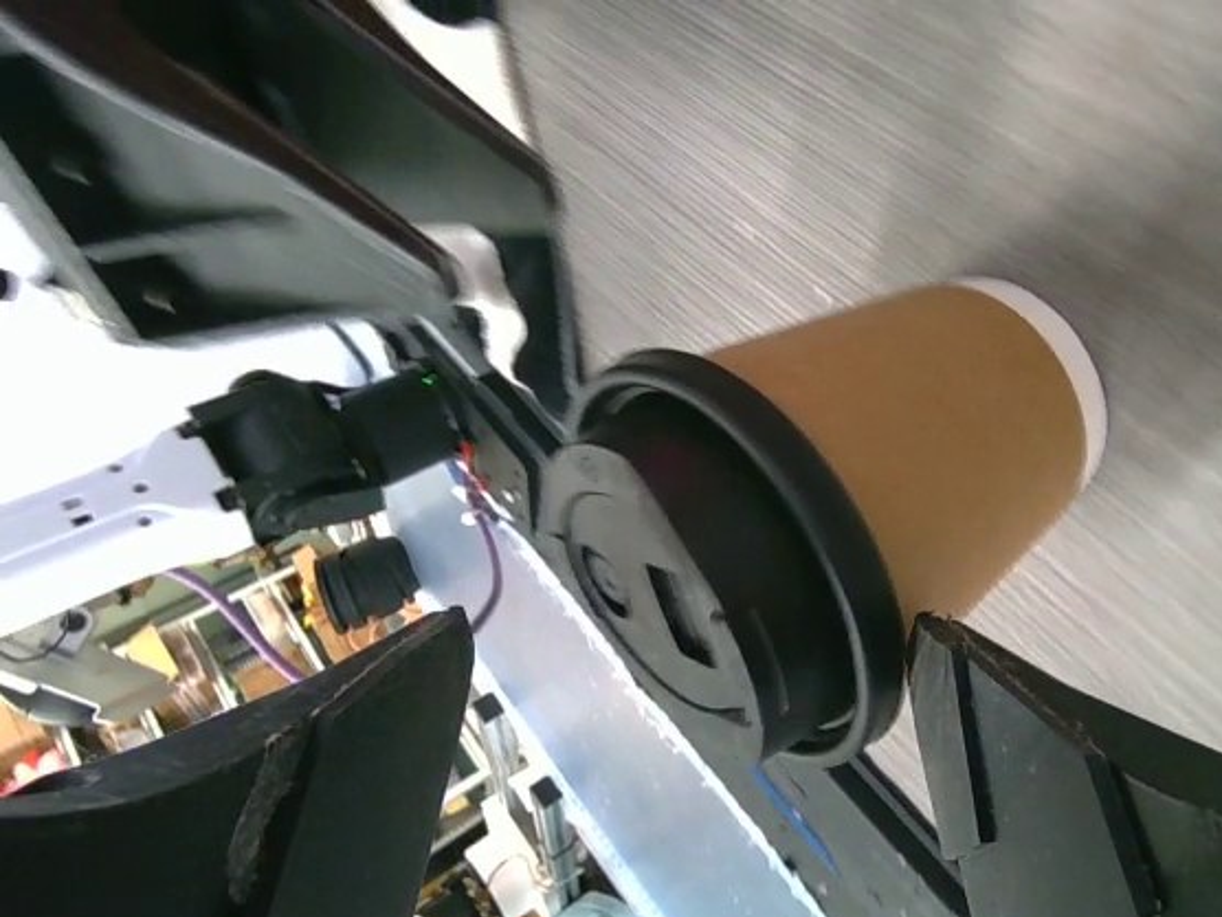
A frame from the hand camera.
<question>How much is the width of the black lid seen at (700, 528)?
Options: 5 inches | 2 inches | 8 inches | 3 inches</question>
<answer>3 inches</answer>
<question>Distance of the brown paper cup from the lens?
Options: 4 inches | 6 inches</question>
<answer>6 inches</answer>
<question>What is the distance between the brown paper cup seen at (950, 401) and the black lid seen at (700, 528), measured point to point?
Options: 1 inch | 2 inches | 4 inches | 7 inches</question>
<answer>2 inches</answer>
